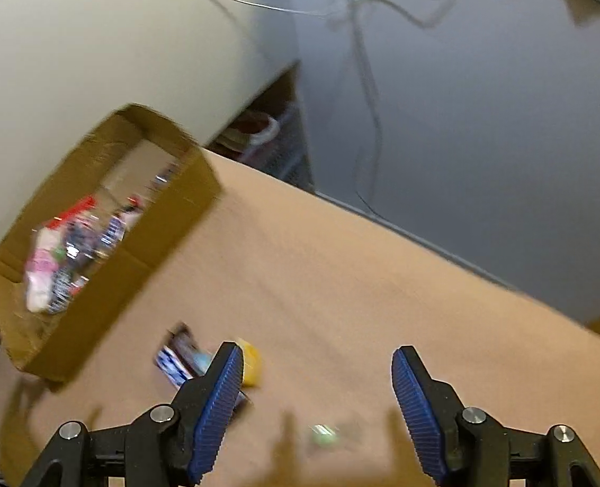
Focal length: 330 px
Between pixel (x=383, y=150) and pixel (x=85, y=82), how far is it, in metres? Straight line: 0.593 m.
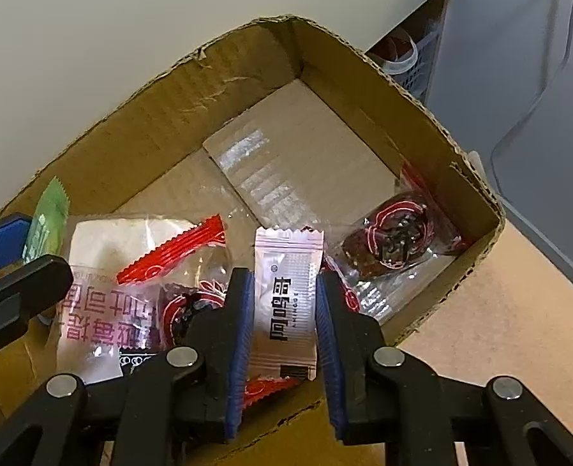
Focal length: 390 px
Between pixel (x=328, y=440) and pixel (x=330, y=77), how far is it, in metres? Straight line: 0.198 m.
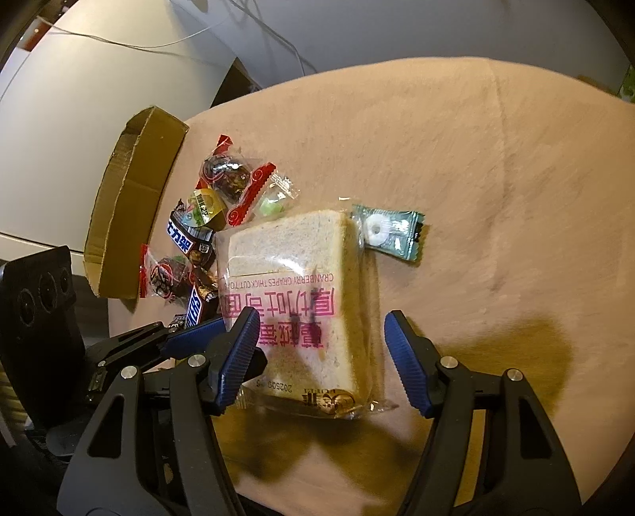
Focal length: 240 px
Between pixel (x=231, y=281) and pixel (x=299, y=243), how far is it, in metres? Straight line: 0.051 m.
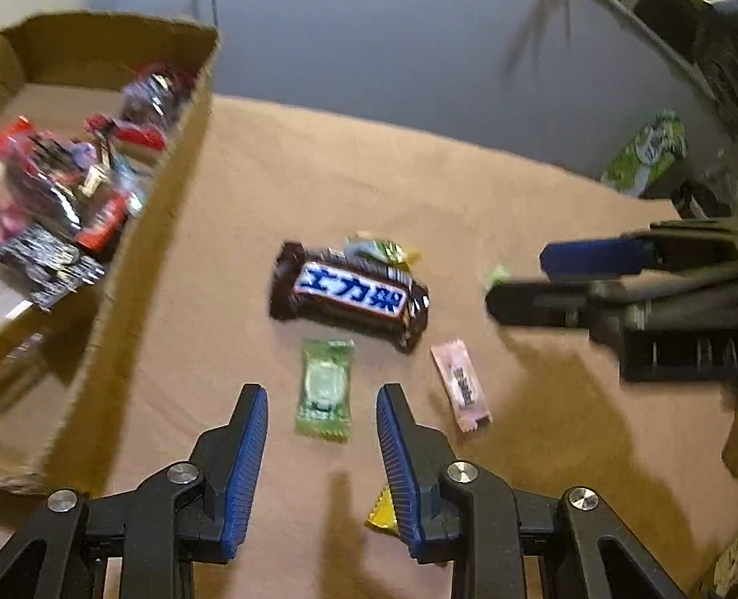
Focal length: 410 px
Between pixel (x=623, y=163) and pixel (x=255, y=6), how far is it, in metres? Straight line: 0.860 m.
